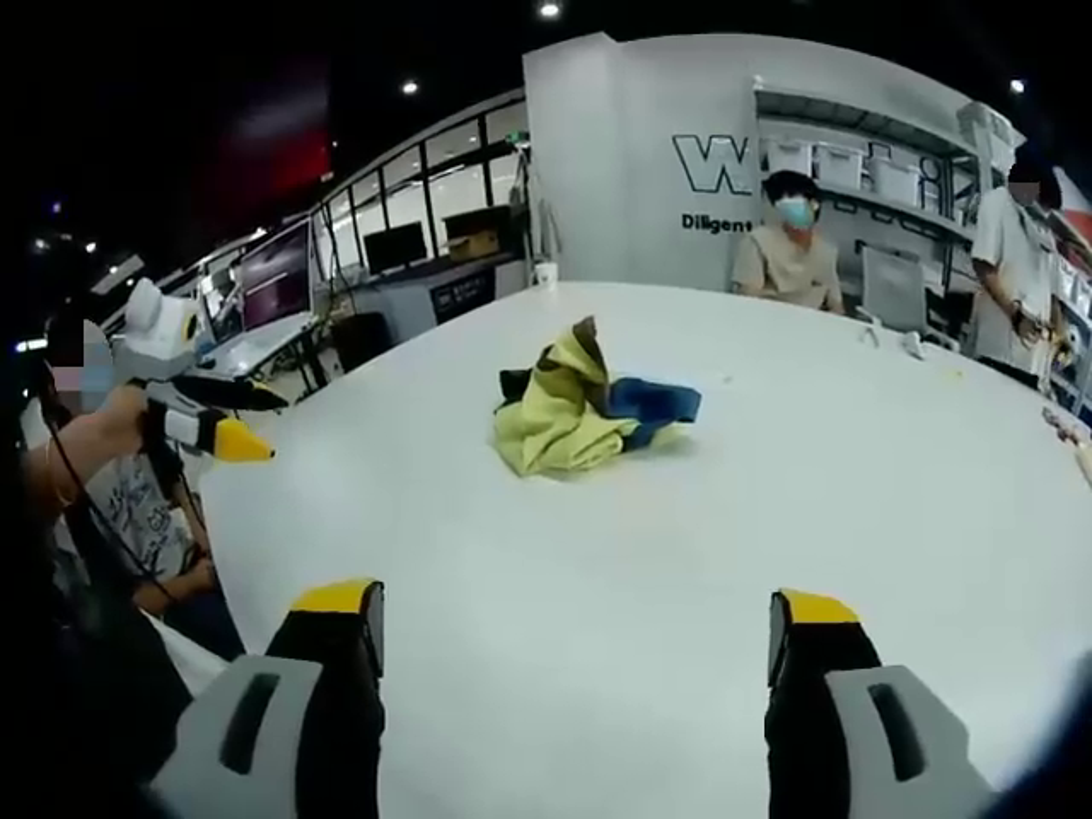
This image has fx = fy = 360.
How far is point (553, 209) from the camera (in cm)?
240.9
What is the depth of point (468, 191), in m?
3.324
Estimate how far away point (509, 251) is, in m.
2.494
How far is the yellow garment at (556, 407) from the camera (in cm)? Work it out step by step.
Real size ≈ 13.2 cm
Edges: (496, 434), (608, 384)
Apparent size = √((608 − 496)² + (434 − 384)²) = 123 px
Depth = focal length × real size ÷ apparent size = 360 × 13.2 ÷ 123 = 38.6 cm
